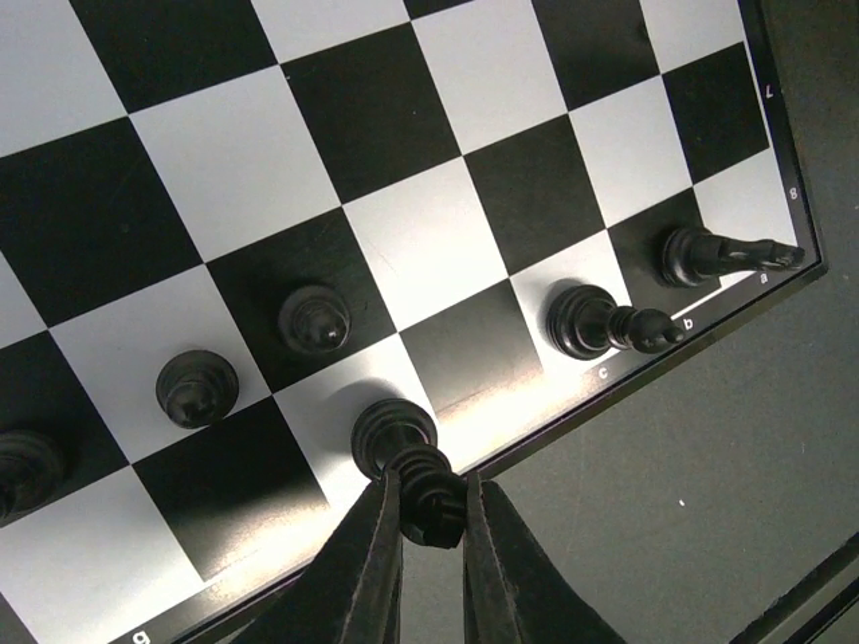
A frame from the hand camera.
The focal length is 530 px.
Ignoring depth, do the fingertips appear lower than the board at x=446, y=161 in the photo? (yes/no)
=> yes
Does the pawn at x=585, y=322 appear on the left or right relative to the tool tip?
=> right
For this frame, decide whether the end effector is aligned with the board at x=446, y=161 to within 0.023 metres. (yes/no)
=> no
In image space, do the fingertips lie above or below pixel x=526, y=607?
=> above
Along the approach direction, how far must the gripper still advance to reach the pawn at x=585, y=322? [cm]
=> 4.4
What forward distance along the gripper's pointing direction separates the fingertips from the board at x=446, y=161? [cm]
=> 5.6
